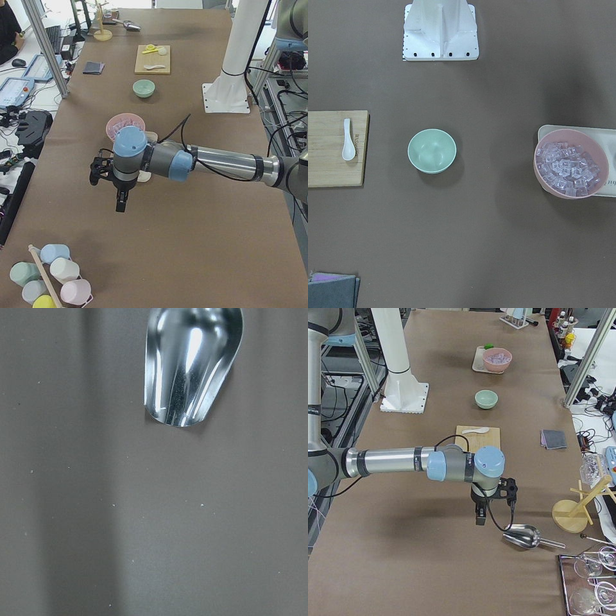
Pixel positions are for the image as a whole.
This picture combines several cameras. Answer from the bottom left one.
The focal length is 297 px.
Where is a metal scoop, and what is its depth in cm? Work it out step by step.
Location: (192, 363)
Opposite edges: (144, 365), (230, 368)
Apparent span = sqrt((230 - 144)^2 + (368 - 365)^2) = 86 px
Real span ≈ 9.2 cm
Distance = focal length * real span / apparent span = 297 * 9.2 / 86 = 31.8 cm
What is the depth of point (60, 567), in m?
0.349
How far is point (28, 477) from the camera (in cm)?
34.6
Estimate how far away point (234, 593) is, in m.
0.348
